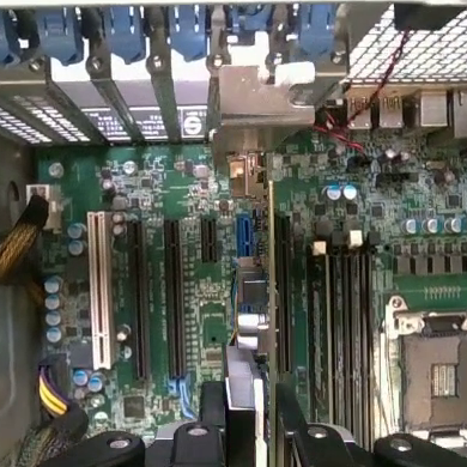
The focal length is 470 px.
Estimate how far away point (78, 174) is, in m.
0.268
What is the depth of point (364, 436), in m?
0.273
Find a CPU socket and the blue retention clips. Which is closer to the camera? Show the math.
CPU socket: at (443, 373), depth ~ 27.6 cm
Blue retention clips: at (121, 30), depth ~ 14.4 cm
Comparison: 14.4 < 27.6
Closer: blue retention clips
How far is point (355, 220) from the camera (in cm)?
26.9
